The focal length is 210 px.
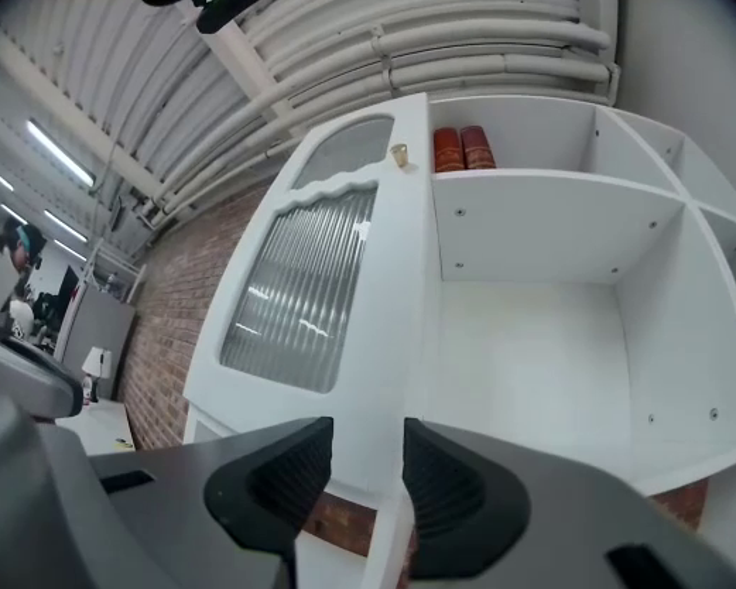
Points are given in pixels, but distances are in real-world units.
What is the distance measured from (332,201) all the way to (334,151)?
0.17 metres

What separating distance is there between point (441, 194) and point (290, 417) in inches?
11.91

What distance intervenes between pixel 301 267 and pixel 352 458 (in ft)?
0.64

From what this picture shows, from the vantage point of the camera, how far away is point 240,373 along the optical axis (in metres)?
0.20

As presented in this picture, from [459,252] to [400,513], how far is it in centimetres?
36.2

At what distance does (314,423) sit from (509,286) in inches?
16.71

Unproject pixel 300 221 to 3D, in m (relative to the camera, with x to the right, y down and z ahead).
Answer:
(-0.093, -0.103, 0.284)

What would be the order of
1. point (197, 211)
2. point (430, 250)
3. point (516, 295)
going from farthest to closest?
point (197, 211)
point (516, 295)
point (430, 250)

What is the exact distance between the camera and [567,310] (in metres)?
0.31

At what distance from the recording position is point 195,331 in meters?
0.84

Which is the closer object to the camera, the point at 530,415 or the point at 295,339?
the point at 295,339

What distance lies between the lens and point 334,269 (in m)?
0.21

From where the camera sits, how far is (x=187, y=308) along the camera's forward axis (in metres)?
0.97

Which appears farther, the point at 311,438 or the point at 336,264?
the point at 336,264

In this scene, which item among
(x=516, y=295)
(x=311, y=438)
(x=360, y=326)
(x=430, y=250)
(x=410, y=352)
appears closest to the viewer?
(x=311, y=438)

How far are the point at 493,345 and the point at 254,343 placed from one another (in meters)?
0.38

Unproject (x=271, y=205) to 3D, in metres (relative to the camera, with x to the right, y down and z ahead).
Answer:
(-0.161, -0.152, 0.333)

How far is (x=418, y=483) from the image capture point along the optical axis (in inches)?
3.24

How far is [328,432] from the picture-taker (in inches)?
3.79

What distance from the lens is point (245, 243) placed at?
12.25 inches

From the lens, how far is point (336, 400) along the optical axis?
146 millimetres

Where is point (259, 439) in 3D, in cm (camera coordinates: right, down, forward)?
(-4.1, 5.4, 6.4)

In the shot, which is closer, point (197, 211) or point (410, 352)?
point (410, 352)
